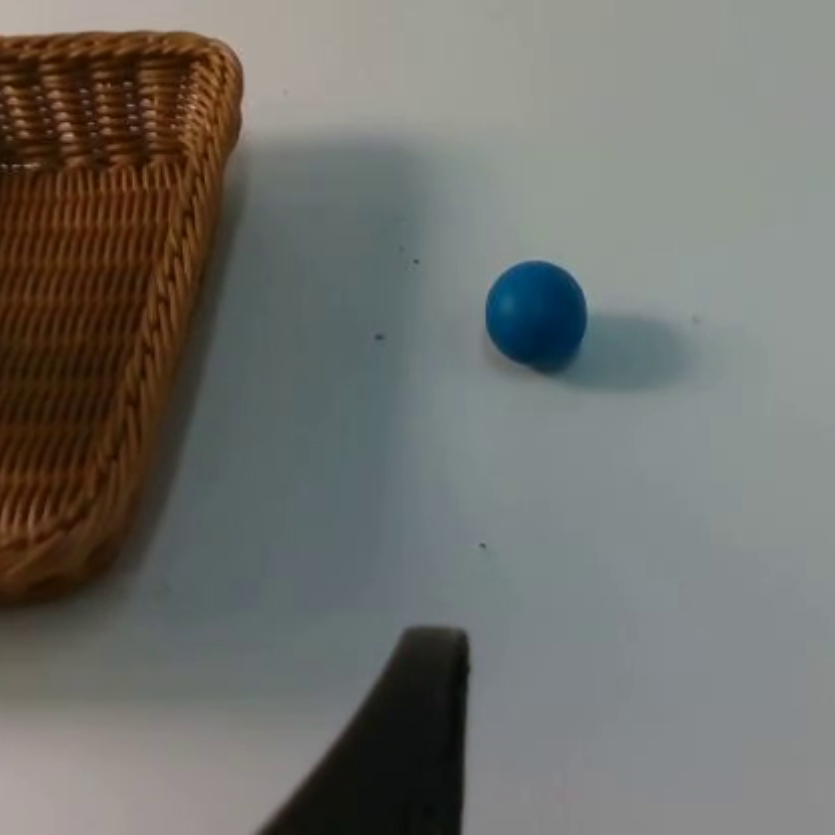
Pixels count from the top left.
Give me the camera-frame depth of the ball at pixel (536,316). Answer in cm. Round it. 46
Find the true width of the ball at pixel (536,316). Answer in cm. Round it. 4
